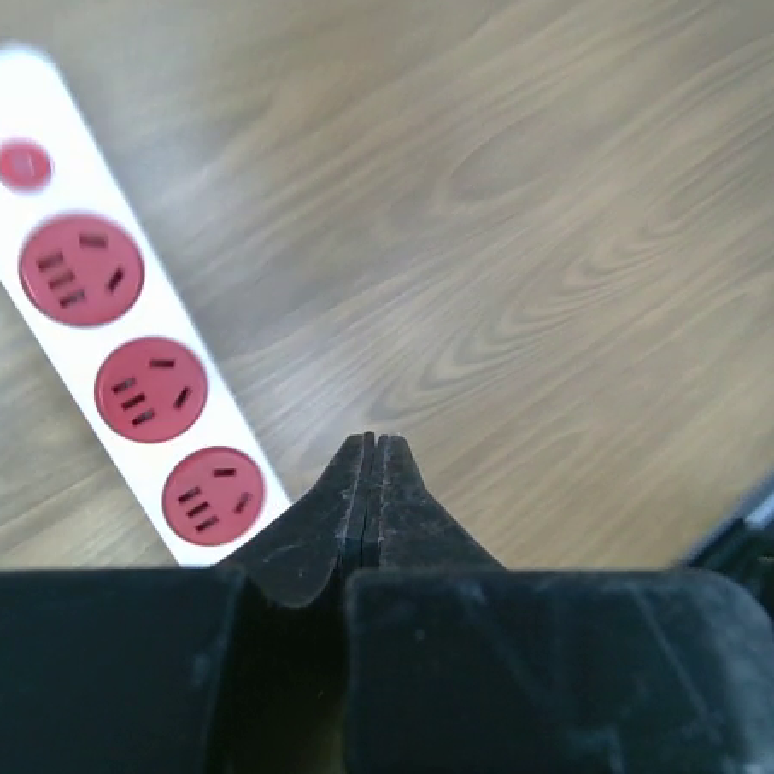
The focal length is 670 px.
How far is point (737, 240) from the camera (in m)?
0.398
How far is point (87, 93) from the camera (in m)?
0.236
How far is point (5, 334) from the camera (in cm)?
23.2
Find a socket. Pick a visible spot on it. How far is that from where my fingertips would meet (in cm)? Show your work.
Where the fingertips would meet: pixel (376, 446), depth ≈ 14.9 cm
Socket: pixel (152, 381), depth ≈ 22.6 cm
Forward = object depth - fingertip depth = 22.6 - 14.9 = 7.7 cm
Right of the fingertips ≈ -7.9 cm
Down from the fingertips ≈ -1.3 cm
Straight-line distance = sqrt(forward^2 + right^2 + down^2) = sqrt(7.7^2 + (-7.9)^2 + (-1.3)^2) = 11.1 cm
